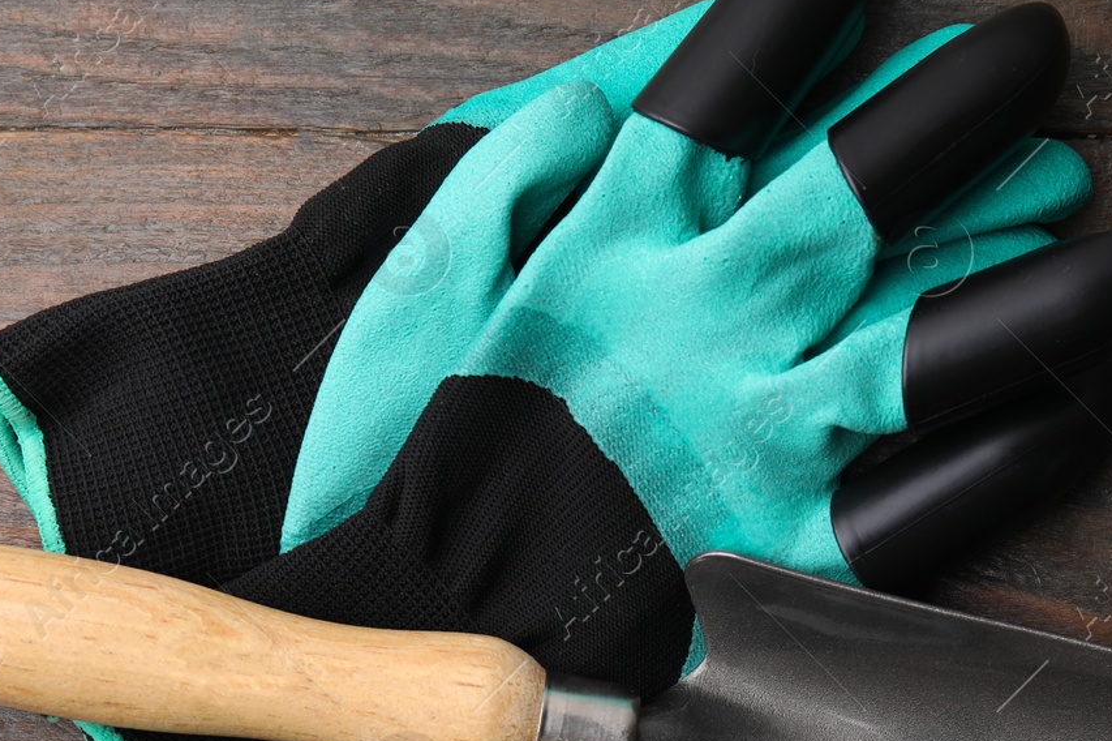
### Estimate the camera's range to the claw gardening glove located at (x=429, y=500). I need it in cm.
About 34 cm.

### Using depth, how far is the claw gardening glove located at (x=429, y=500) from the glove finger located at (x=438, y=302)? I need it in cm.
About 4 cm.

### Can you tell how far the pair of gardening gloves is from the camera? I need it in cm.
About 34 cm.

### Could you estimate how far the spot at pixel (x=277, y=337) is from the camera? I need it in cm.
About 35 cm.

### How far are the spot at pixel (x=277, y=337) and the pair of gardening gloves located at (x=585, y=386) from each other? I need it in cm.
About 6 cm.

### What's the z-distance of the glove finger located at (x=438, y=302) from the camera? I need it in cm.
About 34 cm.

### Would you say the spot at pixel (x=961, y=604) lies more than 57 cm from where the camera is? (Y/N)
N.

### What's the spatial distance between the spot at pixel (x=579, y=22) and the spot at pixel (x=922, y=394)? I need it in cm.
About 11 cm.

